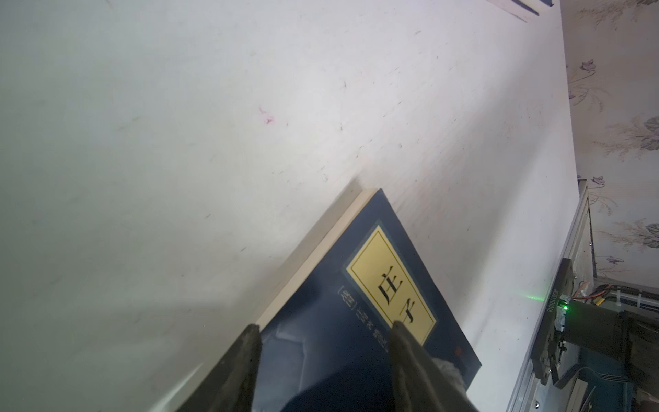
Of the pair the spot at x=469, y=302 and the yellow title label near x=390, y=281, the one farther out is the spot at x=469, y=302.
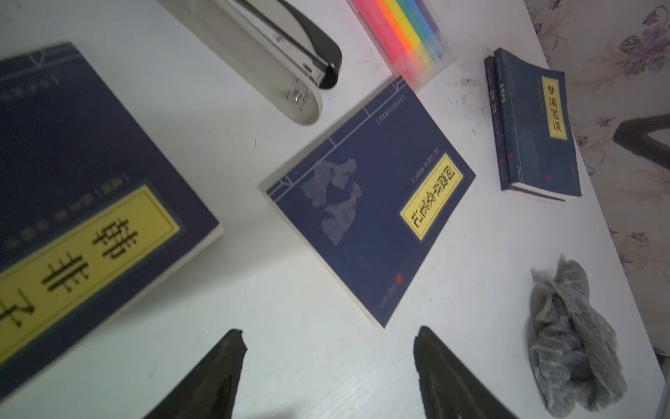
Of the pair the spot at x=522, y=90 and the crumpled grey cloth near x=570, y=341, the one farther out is the spot at x=522, y=90.
